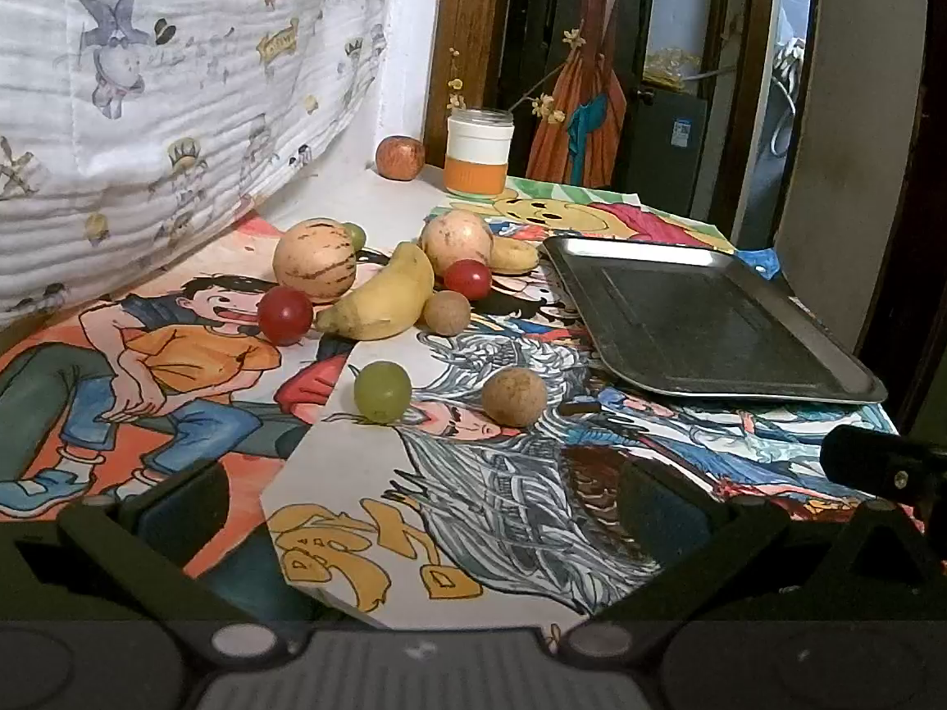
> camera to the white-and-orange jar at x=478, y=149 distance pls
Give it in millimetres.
Close to 726 millimetres.
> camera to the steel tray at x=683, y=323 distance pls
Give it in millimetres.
Close to 427 millimetres.
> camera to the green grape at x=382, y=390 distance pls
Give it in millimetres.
Close to 260 millimetres.
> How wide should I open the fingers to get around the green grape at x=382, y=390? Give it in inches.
Around 1.0 inches, I'd say.
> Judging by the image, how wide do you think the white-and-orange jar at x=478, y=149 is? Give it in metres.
Approximately 0.078 metres.
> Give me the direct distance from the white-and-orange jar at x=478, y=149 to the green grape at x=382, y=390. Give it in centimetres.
Close to 52.9 centimetres.
